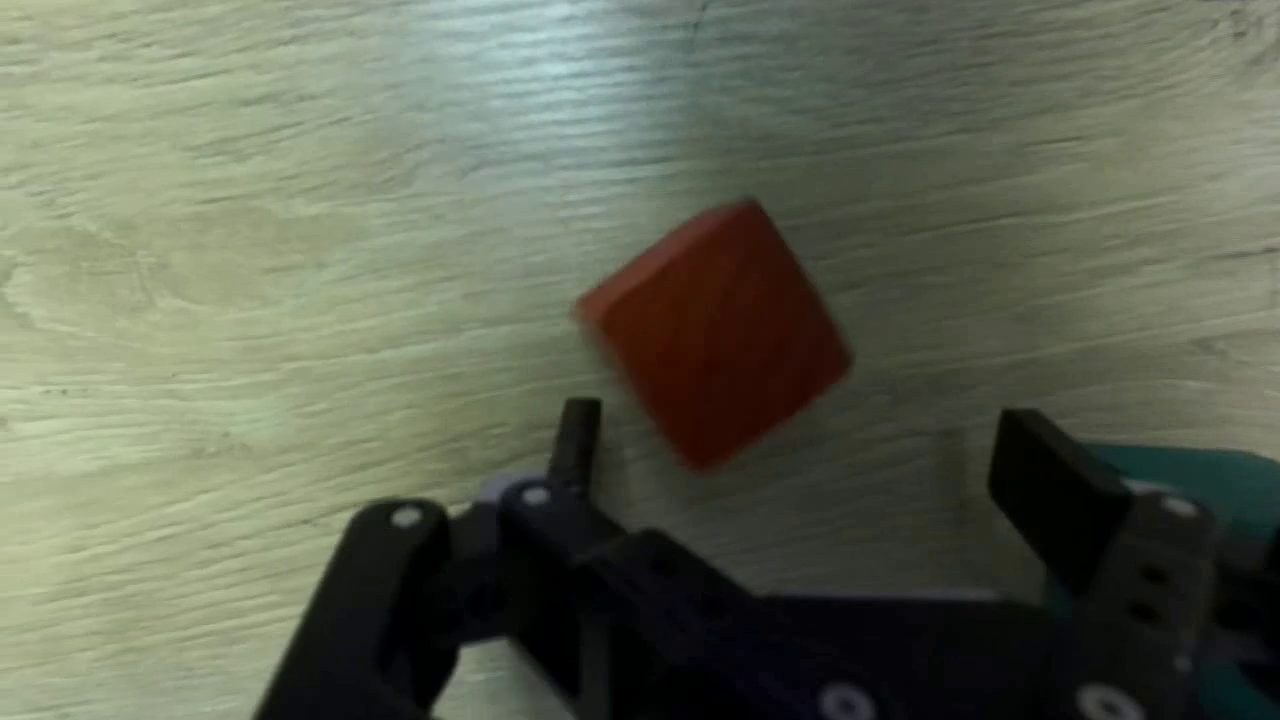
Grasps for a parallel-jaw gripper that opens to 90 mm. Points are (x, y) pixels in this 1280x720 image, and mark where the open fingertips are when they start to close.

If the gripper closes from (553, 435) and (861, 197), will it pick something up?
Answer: Yes

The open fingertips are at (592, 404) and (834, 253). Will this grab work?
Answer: Yes

